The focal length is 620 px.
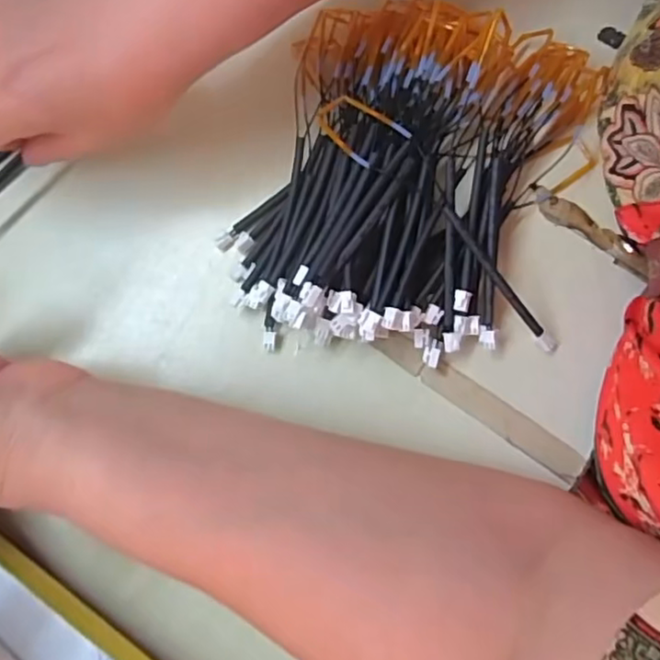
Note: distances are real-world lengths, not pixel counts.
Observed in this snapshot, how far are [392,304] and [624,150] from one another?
0.414 ft

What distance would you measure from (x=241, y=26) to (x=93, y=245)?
15.3 centimetres

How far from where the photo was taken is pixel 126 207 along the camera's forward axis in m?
0.344

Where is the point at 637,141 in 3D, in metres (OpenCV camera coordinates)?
(0.134, -0.082, 0.253)

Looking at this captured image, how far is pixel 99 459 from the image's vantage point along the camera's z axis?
25.5 centimetres

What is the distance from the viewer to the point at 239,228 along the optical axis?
332 millimetres

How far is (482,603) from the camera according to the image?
0.244m

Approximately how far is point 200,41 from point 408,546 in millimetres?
220

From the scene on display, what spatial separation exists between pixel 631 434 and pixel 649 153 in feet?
0.380

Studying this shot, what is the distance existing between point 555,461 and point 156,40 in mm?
264

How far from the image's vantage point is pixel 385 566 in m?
0.251

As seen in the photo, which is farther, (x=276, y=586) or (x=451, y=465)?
(x=451, y=465)

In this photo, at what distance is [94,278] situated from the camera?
0.344 meters

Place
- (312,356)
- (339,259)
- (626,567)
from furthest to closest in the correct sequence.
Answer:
(312,356)
(339,259)
(626,567)

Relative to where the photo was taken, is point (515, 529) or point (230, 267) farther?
point (230, 267)

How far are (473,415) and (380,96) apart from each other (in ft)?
0.555

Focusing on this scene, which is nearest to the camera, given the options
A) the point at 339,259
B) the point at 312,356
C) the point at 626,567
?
the point at 626,567

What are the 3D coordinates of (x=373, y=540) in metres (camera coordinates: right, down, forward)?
(0.018, 0.078, 0.257)

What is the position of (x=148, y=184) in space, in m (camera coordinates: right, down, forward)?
(-0.099, -0.081, 0.341)

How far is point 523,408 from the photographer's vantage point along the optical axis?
12.37 inches

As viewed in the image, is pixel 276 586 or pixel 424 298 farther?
pixel 424 298

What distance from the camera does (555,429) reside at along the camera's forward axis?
0.311 meters

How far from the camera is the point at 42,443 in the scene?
256mm
